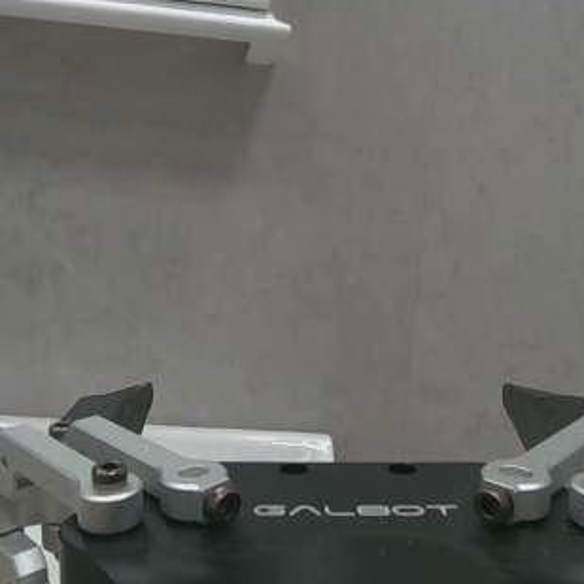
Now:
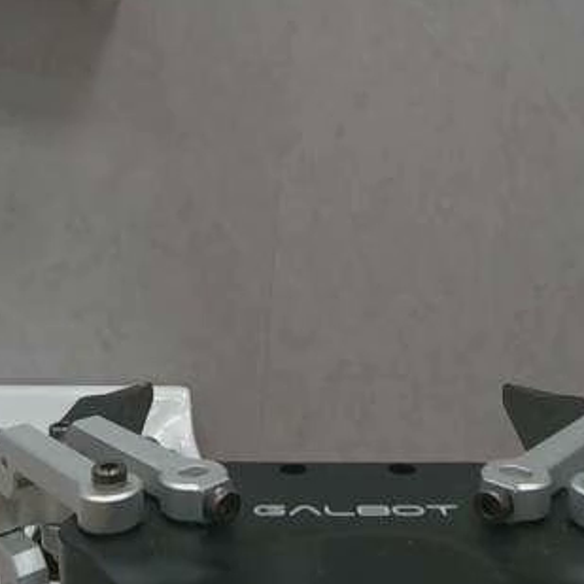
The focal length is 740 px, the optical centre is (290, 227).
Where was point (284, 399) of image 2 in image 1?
[422, 450]
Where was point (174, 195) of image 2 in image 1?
[321, 249]
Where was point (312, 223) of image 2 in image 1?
[453, 278]
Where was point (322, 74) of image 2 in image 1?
[465, 132]
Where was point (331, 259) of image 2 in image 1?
[471, 313]
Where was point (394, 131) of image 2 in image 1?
[536, 187]
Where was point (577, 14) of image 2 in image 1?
out of view
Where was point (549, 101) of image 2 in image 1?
out of view
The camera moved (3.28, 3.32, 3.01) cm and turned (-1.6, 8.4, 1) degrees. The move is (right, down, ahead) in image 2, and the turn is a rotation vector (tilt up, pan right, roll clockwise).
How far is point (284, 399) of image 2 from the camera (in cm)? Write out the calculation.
Same point in image 1: (422, 450)
Lens distortion: small
With the camera's turn undone = (422, 450) rotated by (1.6, -8.4, -1) degrees = (315, 423)
Parallax in x = 315 − 284 = 31 px
Pixels from centre = 315 − 290 = 25 px
Depth = (focal length × move right − pixels from centre × move ahead) / parallax = (740 × 3.28 − 25 × 3.01) / 31 = (2427.2 − 75.25) / 31 = 2351.95 / 31 = 75.9 cm
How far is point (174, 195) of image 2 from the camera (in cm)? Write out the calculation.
Same point in image 1: (321, 249)
Lens distortion: small
With the camera's turn undone = (321, 249) rotated by (1.6, -8.4, -1) degrees = (212, 229)
Parallax in x = 212 − 174 = 38 px
Pixels from centre = 212 − 290 = -78 px
Depth = (focal length × move right − pixels from centre × move ahead) / parallax = (740 × 3.28 − (-78) × 3.01) / 38 = (2427.2 − (-234.78)) / 38 = 2661.98 / 38 = 70.1 cm
